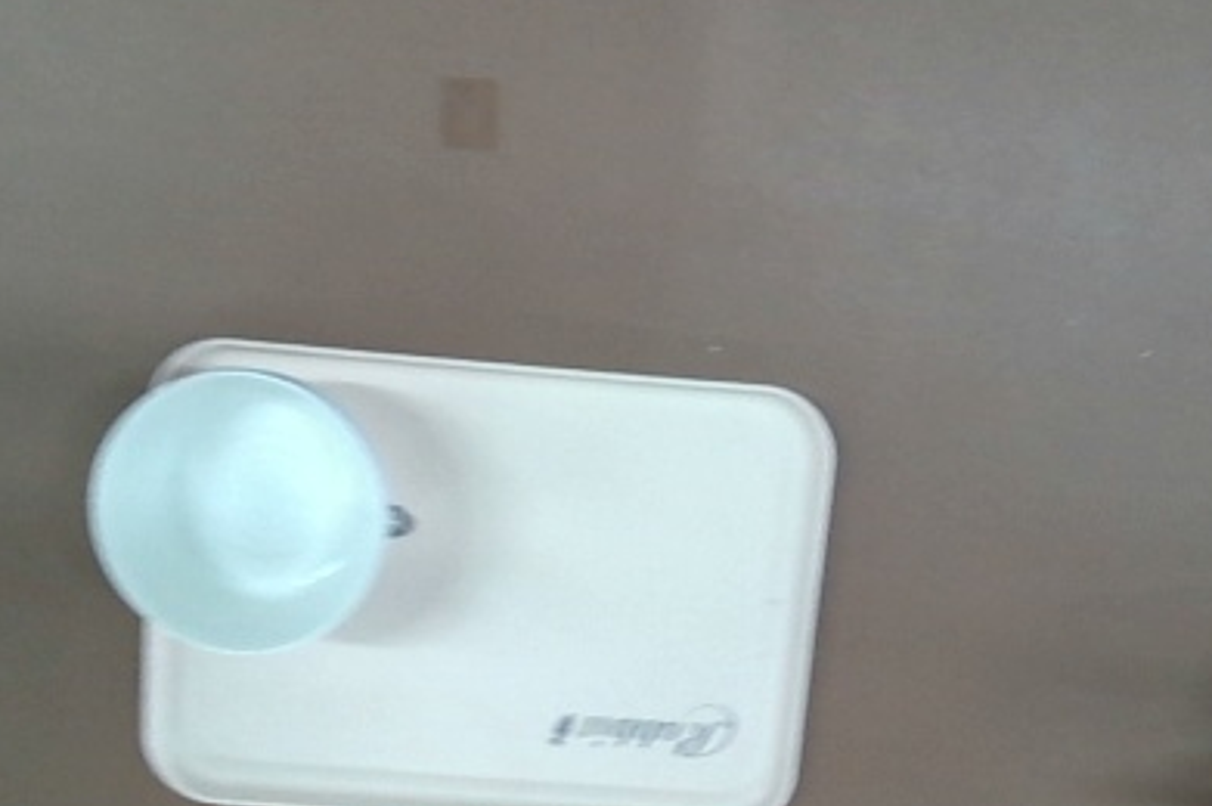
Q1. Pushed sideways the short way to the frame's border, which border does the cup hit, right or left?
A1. Left.

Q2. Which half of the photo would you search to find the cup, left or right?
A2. Left.

